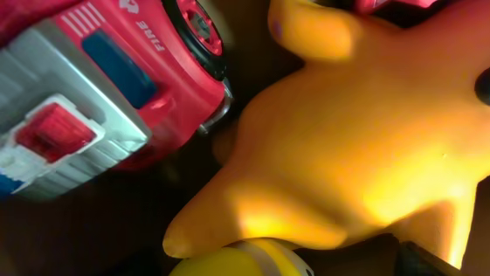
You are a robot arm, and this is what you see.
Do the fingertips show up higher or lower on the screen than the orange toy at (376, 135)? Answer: In the picture, the fingertips appear lower than the orange toy at (376, 135).
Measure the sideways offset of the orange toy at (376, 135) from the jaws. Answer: Just about 0.028 meters to the right.
